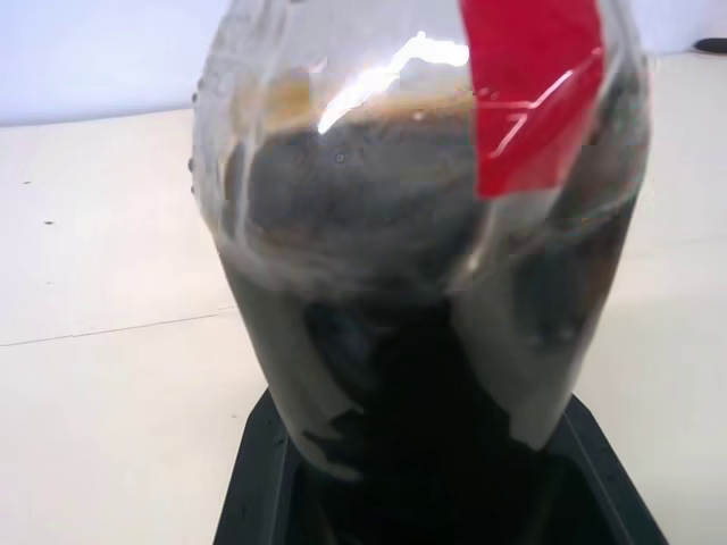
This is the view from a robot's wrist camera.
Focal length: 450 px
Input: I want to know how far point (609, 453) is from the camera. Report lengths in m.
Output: about 0.068m
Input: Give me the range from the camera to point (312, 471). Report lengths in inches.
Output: about 2.5in
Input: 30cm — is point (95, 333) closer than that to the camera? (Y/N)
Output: Y
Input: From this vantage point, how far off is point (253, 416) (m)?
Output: about 0.075m
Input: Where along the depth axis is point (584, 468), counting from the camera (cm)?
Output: about 6.4cm
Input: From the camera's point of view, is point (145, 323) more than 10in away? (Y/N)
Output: N
